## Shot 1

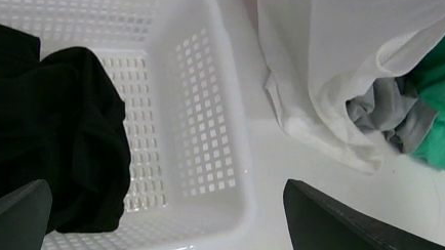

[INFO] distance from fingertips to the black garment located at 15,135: 0.187 metres
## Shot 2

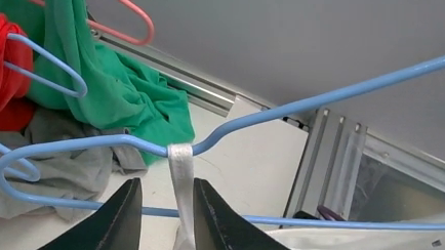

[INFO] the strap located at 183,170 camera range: 0.145 metres
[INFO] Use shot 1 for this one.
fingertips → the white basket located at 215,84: 0.262 metres
